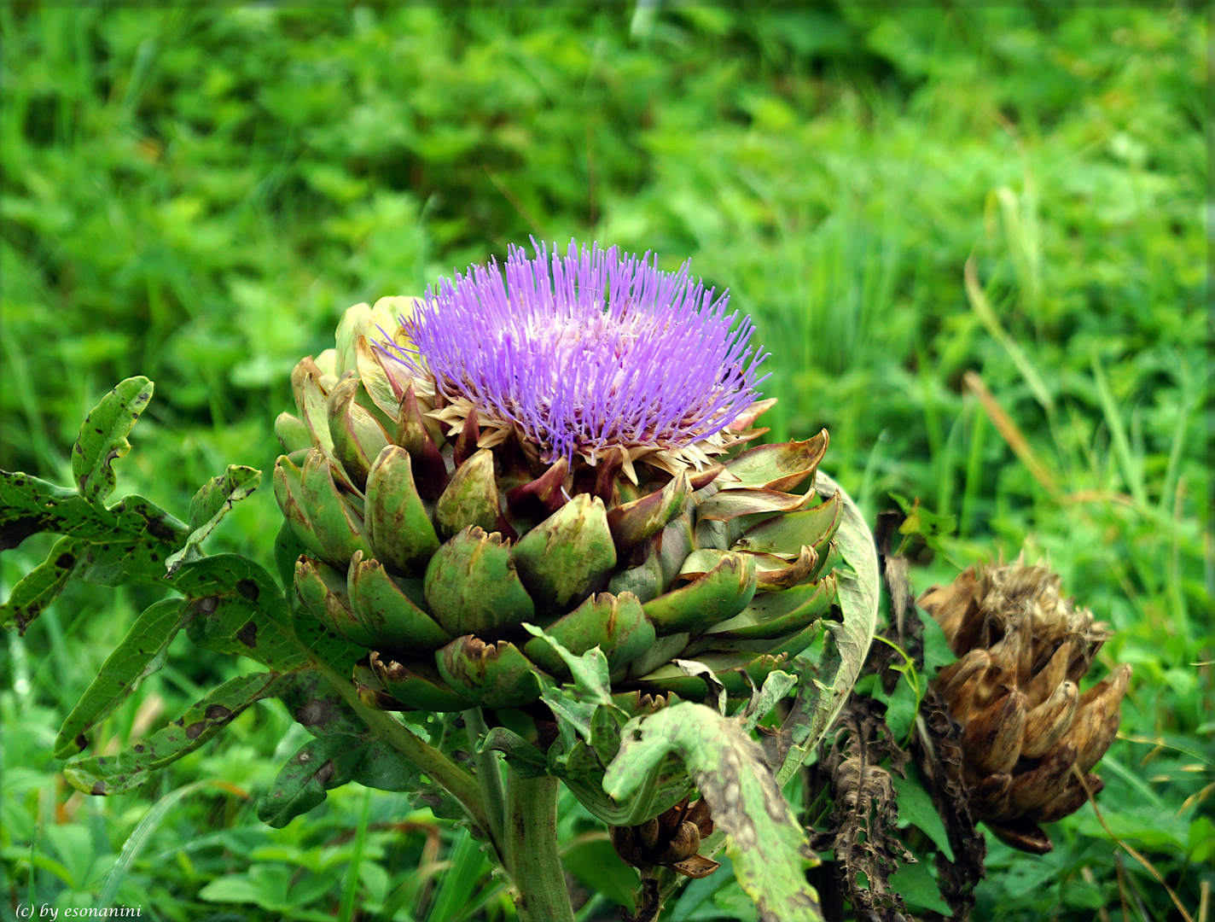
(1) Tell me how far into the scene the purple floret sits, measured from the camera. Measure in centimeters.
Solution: 38.6cm
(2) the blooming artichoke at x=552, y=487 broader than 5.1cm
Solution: yes
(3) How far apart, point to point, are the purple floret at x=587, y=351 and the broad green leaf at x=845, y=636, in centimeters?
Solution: 9.3cm
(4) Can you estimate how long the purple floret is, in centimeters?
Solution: 8.3cm
